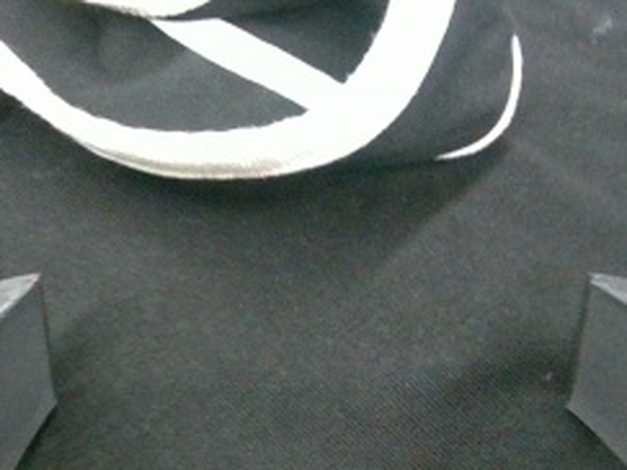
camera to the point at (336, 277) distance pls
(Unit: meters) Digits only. 0.105
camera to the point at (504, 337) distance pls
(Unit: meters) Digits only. 0.098
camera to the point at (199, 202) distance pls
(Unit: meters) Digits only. 0.117
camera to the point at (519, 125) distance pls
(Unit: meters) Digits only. 0.140
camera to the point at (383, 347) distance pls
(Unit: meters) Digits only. 0.096
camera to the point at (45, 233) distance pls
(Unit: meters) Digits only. 0.109
